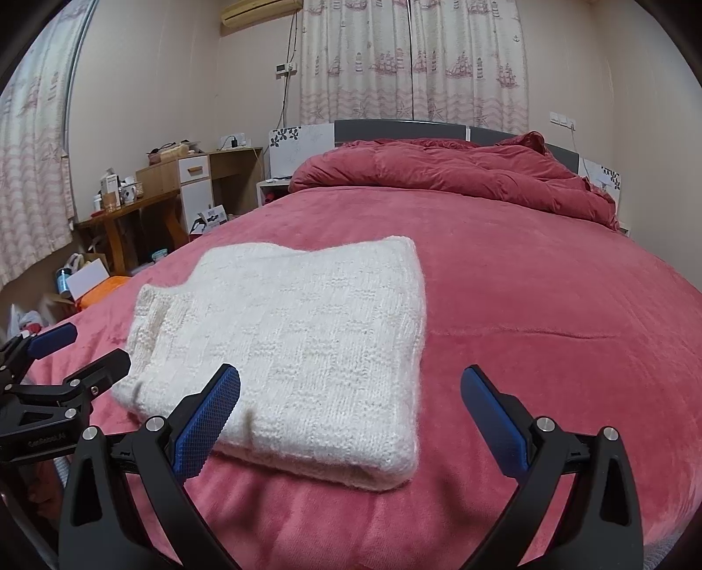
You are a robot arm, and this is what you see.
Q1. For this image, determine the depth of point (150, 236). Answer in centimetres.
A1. about 131.4 centimetres

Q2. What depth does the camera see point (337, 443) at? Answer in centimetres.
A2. about 11.0 centimetres

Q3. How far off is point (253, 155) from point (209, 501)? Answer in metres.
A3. about 2.329 metres

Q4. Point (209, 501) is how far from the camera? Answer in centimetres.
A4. about 10.9 centimetres

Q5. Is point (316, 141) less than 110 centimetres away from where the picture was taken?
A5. no

